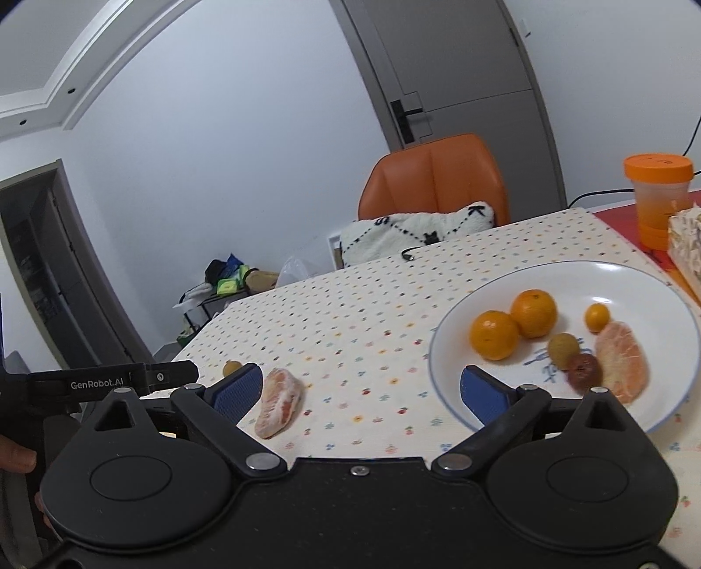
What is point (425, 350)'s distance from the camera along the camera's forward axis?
296mm

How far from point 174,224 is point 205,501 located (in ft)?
7.695

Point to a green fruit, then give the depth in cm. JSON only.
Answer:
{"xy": [563, 347], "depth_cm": 19.3}

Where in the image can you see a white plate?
(465, 412)

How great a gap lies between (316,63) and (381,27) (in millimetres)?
398

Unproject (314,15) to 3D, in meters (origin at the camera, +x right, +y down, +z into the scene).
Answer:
(-0.247, -1.462, 1.279)

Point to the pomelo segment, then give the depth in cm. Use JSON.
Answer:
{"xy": [281, 403], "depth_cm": 27.2}

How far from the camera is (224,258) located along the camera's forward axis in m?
2.008

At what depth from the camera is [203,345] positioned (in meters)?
0.504

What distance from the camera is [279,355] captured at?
38.4cm

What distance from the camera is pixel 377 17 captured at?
1.244 metres

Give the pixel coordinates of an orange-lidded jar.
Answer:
(657, 197)

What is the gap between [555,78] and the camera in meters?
1.046

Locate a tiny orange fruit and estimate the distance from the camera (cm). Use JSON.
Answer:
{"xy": [597, 316], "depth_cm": 20.4}

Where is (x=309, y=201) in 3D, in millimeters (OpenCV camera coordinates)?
(-281, -486, 1765)

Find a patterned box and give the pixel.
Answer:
[686,245]

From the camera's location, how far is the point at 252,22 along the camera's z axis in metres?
1.323

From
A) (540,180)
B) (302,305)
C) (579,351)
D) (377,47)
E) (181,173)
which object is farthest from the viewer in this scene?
(181,173)

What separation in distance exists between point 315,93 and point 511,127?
40.64 inches

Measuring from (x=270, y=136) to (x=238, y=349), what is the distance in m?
1.548

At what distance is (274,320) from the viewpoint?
493 mm

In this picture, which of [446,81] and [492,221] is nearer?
[492,221]

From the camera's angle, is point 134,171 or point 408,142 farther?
point 134,171
